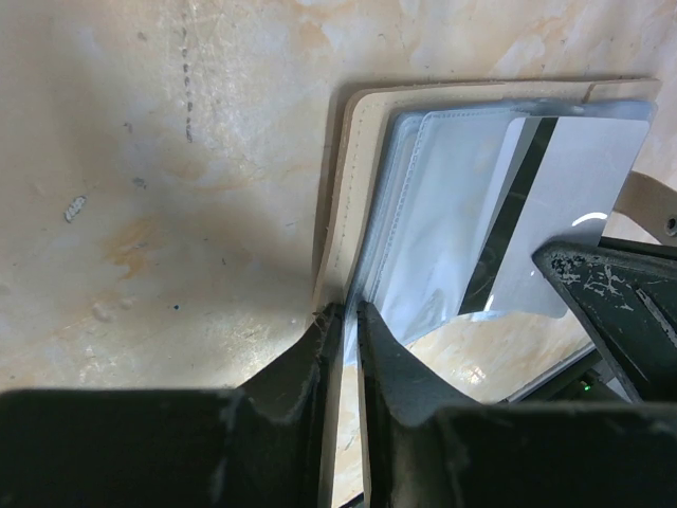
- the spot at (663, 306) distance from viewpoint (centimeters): 16.0
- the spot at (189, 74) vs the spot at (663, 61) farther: spot at (663, 61)
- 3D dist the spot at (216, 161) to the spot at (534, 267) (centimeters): 14.2
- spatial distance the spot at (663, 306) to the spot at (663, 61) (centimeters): 9.6
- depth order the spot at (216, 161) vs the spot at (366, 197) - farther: spot at (366, 197)
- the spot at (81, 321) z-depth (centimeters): 10.4
